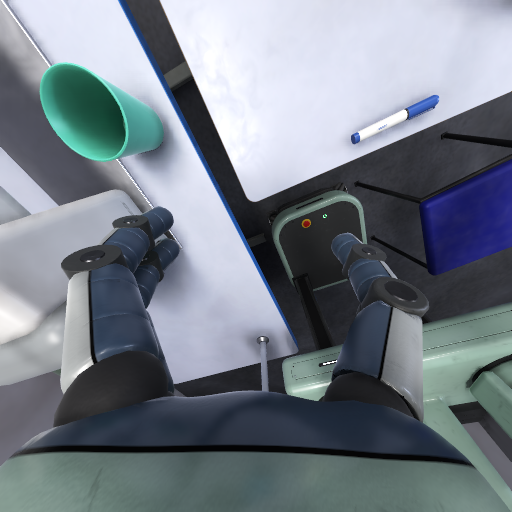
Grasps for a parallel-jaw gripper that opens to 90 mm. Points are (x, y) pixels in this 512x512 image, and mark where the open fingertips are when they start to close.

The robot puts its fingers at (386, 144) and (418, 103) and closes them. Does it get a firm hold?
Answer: No

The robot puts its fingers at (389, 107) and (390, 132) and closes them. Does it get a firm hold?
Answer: Yes

